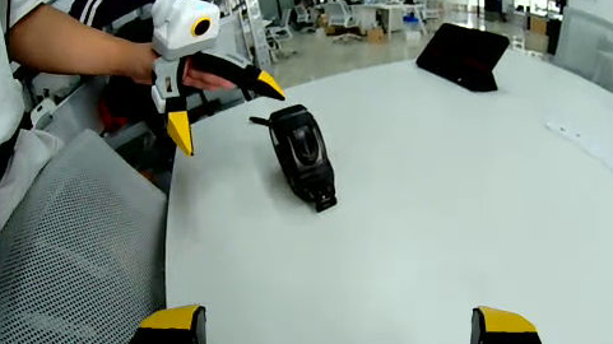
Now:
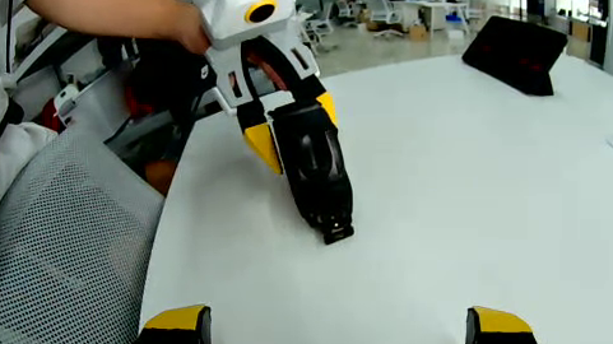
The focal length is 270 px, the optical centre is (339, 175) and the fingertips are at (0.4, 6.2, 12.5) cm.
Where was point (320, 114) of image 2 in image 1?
[307, 116]
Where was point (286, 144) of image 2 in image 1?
[283, 140]
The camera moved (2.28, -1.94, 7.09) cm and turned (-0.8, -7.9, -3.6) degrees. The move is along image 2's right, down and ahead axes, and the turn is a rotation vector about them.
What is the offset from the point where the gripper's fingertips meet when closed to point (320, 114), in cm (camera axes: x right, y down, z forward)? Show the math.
In image 1: (307, 116)
Lens distortion: small
Corrected for the turn = (307, 116) rotated by (0.8, 7.9, 3.6) degrees = (348, 112)
Disparity in x = 348 - 320 = 28 px
Pixels from centre = 348 - 339 = 9 px
Depth = (focal length · move right - pixels from centre · move ahead) / disparity = (270 · 2.28 - 9 · 7.09) / 28 = (615.6 - 63.81) / 28 = 551.79 / 28 = 19.7 cm
Right of the camera = (x - centre x) · depth / focal length = (320 - 339) · 19.7 / 270 = -1.4 cm
Down from the camera = (y - centre y) · depth / focal length = (114 - 175) · 19.7 / 270 = -4.5 cm
From the fingertips = (right, down, depth) - fingertips = (-1.4, -4.5, 19.7) - (0.4, 6.2, 12.5) = (-1.8, -10.7, 7.2) cm
If I closed now, would that point be between the fingertips? no
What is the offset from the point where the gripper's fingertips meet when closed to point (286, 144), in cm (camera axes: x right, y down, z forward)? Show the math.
In image 1: (283, 140)
Lens distortion: small
Corrected for the turn = (283, 140) rotated by (0.8, 7.9, 3.6) degrees = (323, 135)
Disparity in x = 323 - 286 = 37 px
Pixels from centre = 323 - 339 = -16 px
Depth = (focal length · move right - pixels from centre · move ahead) / disparity = (270 · 2.28 - (-16) · 7.09) / 37 = (615.6 - (-113.44)) / 37 = 729.04 / 37 = 19.7 cm
Right of the camera = (x - centre x) · depth / focal length = (286 - 339) · 19.7 / 270 = -3.9 cm
Down from the camera = (y - centre y) · depth / focal length = (144 - 175) · 19.7 / 270 = -2.3 cm
From the fingertips = (right, down, depth) - fingertips = (-3.9, -2.3, 19.7) - (0.4, 6.2, 12.5) = (-4.3, -8.5, 7.2) cm
If I closed now, would that point be between the fingertips? no
